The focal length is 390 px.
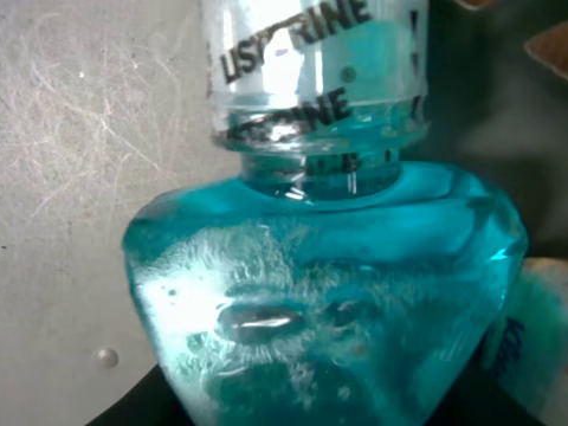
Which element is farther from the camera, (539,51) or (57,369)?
(57,369)

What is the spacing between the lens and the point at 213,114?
0.088 meters

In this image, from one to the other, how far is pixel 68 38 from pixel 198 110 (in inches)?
1.28

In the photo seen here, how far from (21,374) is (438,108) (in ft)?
0.432

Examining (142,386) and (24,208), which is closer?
(142,386)

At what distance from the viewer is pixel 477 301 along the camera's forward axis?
61mm

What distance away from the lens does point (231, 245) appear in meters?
0.063

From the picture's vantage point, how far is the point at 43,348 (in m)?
0.108

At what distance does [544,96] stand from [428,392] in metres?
0.071

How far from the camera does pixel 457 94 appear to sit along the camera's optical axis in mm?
85

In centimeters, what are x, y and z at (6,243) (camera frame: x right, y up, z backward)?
(-7.1, -0.8, -10.2)

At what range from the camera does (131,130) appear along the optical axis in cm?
9.2

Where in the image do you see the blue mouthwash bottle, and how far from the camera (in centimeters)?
(323, 295), 5.8 centimeters

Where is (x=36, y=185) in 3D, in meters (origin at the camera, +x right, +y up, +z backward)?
(-0.061, 0.007, -0.097)

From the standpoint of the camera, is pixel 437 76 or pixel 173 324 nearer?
pixel 173 324

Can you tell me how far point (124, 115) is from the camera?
91mm

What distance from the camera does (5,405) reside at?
11.4cm
